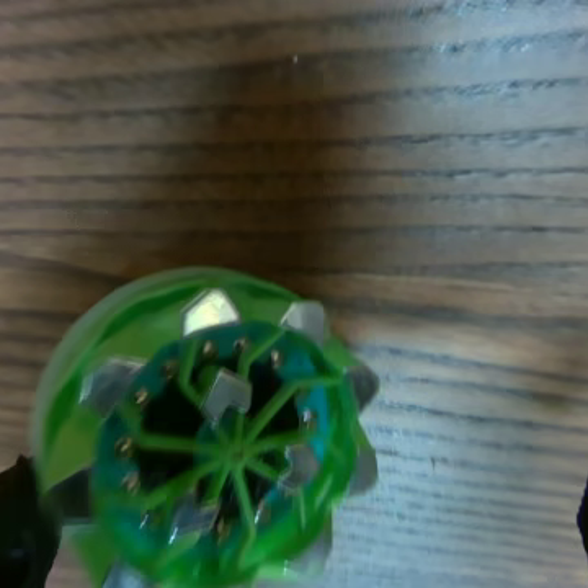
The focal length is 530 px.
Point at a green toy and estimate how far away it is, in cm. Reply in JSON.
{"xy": [204, 454], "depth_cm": 7.9}
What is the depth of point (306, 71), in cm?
8.9
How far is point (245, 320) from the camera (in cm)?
8.2
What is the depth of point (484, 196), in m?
0.095
